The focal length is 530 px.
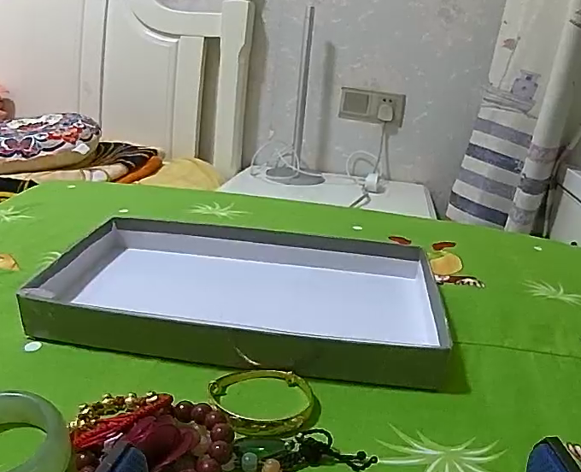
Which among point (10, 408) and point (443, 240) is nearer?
point (10, 408)

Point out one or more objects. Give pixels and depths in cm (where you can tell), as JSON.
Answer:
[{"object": "pale green jade bangle", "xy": [2, 451]}, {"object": "empty grey tray", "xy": [233, 344], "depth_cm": 31.0}, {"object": "gold bangle", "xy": [263, 399]}]

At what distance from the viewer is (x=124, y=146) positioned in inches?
53.32

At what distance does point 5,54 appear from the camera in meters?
1.478

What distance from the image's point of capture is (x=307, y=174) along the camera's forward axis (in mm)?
1428

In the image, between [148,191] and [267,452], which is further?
[148,191]

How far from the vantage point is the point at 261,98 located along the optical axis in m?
1.436

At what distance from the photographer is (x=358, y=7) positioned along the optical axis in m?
1.305

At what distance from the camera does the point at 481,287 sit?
456 mm

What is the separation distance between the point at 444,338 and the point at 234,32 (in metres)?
1.220

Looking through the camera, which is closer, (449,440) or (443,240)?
(449,440)

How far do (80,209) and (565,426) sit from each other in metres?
0.549

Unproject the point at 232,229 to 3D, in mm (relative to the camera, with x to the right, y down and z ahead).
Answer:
(-51, -6, 467)

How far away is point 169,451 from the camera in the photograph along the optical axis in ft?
0.723

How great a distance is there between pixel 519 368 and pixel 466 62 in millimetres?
1154

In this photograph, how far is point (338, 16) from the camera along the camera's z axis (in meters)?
1.323

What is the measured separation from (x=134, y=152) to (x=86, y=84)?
0.363 metres

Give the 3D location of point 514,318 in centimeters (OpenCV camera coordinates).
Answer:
(18.5, 6.5, 40.5)
